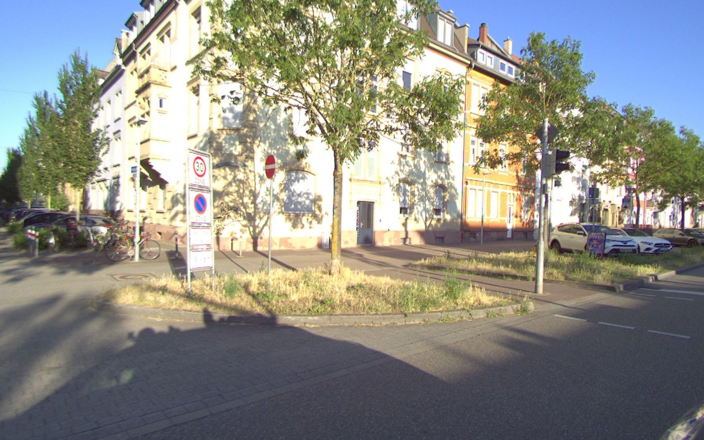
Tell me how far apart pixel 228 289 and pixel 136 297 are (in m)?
1.54

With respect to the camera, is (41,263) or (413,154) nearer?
(41,263)

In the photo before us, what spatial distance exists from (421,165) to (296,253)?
452 inches

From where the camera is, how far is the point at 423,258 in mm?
17355

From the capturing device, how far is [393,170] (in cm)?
2410

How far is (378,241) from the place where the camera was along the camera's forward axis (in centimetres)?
2304

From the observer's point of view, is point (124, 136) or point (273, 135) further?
point (124, 136)

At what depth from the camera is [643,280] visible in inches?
454

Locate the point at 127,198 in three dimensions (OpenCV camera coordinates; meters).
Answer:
(-15.72, -1.47, 29.07)

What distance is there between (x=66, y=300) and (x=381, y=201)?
55.2ft

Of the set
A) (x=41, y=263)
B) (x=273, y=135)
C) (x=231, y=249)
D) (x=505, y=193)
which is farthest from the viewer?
(x=505, y=193)

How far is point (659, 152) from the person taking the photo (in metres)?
27.3

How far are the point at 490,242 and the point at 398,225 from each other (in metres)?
7.36

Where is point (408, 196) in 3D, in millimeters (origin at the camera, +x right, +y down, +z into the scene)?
(3383, -1355, 25258)

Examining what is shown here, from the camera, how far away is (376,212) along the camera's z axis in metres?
23.0

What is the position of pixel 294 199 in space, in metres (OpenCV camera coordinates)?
(-2.74, -0.96, 19.92)

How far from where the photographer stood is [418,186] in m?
25.5

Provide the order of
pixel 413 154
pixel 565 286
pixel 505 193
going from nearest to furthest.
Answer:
1. pixel 565 286
2. pixel 413 154
3. pixel 505 193

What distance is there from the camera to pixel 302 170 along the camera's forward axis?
20165 mm

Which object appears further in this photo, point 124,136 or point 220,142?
point 124,136

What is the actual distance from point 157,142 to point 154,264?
416 inches

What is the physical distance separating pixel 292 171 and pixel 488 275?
35.7 ft

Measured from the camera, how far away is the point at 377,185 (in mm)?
22850
